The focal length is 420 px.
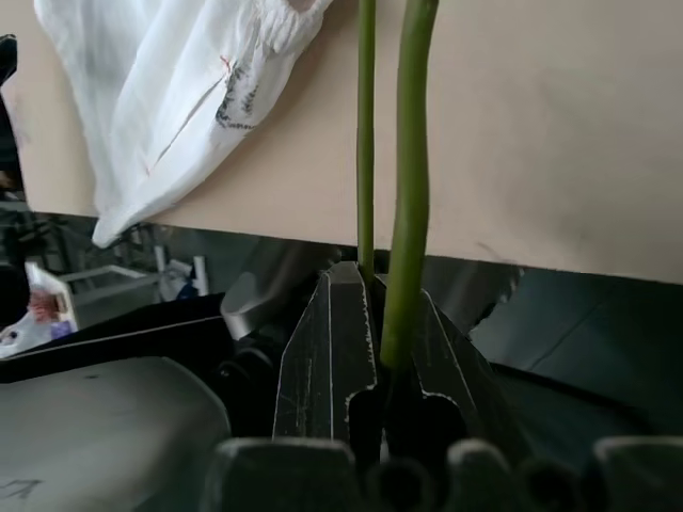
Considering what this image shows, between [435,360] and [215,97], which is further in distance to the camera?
[215,97]

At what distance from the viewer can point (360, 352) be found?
6.3 cm

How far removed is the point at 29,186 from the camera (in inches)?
25.19

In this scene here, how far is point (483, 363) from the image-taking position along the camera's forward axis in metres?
0.07

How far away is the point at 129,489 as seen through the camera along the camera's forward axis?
23.6 cm

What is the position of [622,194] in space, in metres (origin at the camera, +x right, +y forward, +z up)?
(0.086, 0.125, 0.018)

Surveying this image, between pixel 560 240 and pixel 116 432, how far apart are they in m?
0.27

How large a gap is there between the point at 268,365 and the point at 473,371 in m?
0.34

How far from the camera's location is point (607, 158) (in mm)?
125

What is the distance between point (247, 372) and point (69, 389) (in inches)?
5.26

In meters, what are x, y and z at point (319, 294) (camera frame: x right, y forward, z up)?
(-0.003, 0.075, -0.007)

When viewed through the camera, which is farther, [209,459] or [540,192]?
[209,459]

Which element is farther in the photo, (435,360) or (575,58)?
(575,58)

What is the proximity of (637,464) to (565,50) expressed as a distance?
12.1 cm

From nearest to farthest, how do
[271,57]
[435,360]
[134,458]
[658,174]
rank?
[435,360], [658,174], [271,57], [134,458]

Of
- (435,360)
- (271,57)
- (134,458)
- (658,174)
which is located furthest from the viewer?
(134,458)

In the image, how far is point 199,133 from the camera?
252 millimetres

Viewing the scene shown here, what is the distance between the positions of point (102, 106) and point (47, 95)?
176mm

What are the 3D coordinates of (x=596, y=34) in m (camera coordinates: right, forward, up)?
(0.074, 0.120, 0.063)

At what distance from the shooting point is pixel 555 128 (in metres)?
0.13

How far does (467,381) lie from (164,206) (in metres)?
0.30

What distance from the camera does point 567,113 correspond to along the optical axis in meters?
0.13

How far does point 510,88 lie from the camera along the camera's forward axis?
0.14 meters
